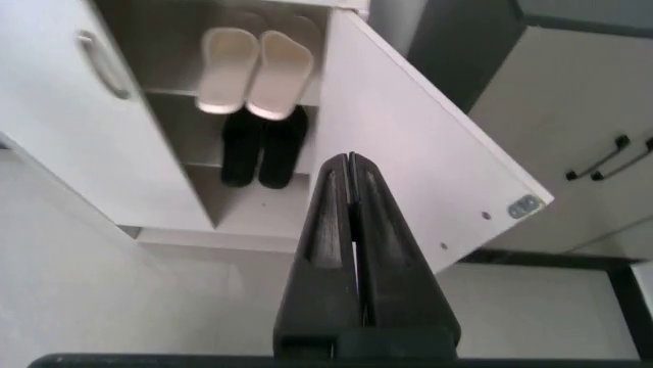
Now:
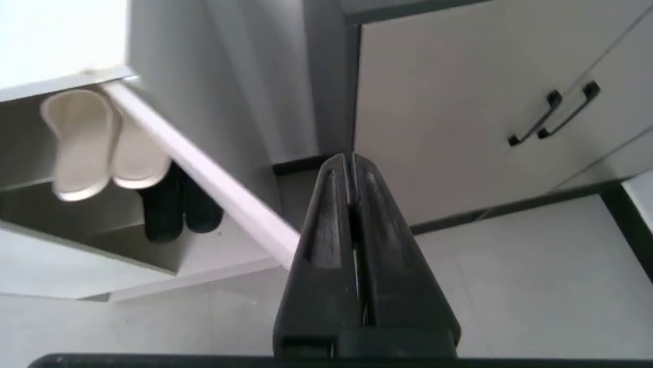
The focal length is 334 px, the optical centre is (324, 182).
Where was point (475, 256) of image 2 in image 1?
[484, 296]
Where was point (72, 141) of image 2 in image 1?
[218, 68]
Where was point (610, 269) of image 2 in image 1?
[607, 344]
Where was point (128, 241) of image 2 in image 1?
[192, 181]
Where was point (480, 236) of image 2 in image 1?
[491, 279]
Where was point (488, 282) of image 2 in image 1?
[490, 323]
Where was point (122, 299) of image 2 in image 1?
[150, 241]
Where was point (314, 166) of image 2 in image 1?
hidden
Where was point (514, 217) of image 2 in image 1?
[526, 270]
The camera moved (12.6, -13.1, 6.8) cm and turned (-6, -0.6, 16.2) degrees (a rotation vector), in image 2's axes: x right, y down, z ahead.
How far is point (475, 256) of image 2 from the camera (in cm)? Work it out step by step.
Same point in image 1: (484, 296)
Lens distortion: small
Without the rotation = (484, 296) rotated by (6, 0.6, -16.2) degrees = (505, 211)
Parallax in y = 211 - 256 = -45 px
Pixels from centre = 211 - 182 = 29 px
Depth = (focal length × move down - pixels from centre × move ahead) / parallax = (334 × (-13.1) - 29 × 6.8) / (-45) = (-4375.4 - 197.2) / (-45) = -4572.6 / (-45) = 101.6 cm
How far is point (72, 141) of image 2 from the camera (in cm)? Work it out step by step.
Same point in image 1: (218, 68)
Lens distortion: small
Without the rotation = (218, 68) rotated by (6, 0.6, -16.2) degrees = (184, 64)
Parallax in x = 184 - 72 = 112 px
Pixels from centre = 184 - 324 = -140 px
Depth = (focal length × move right - pixels from centre × move ahead) / parallax = (334 × 12.6 - (-140) × 6.8) / 112 = (4208.4 - (-952)) / 112 = 5160.4 / 112 = 46.1 cm
